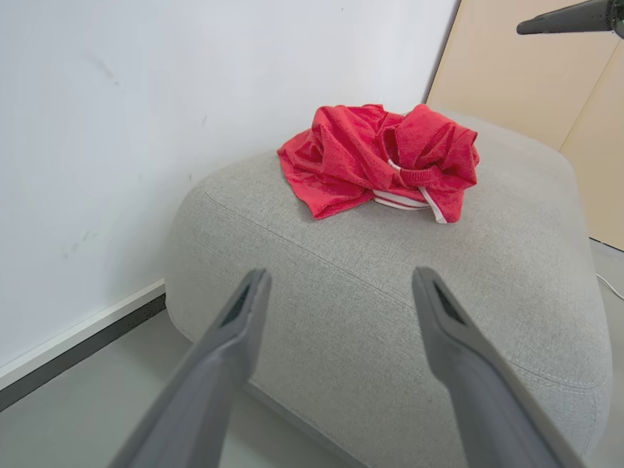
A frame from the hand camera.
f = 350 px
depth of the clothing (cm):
40.4
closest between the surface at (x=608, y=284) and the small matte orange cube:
Small matte orange cube not visible.
